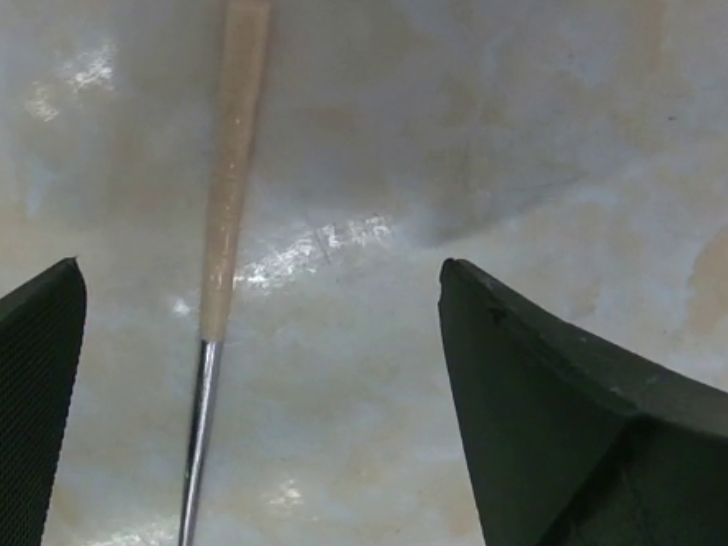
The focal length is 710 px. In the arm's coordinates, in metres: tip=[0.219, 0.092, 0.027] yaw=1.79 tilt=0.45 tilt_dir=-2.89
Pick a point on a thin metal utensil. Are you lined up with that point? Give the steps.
Thin metal utensil: pixel (248, 10)
Where the gripper would land: (263, 247)
Offset right in the picture ≈ -0.002 m
Offset up in the picture ≈ 0.054 m
Picture right, in the arm's axes = (cos(yaw), sin(yaw)) = (cos(1.79), sin(1.79)) = (-0.217, 0.976)
Picture up, in the arm's axes = (-sin(yaw), cos(yaw)) = (-0.976, -0.217)
Move = offset right * picture right + offset up * picture up = -0.002 * (-0.217, 0.976) + 0.054 * (-0.976, -0.217) = (-0.052, -0.014) m
Target = tip + move = (0.219, 0.092) + (-0.052, -0.014) = (0.167, 0.078) m
Distance to move = sqrt((-0.052)^2 + (-0.014)^2) = 0.054 m
Lined up (within 0.02 m)? 0.054 >= 0.02, so no
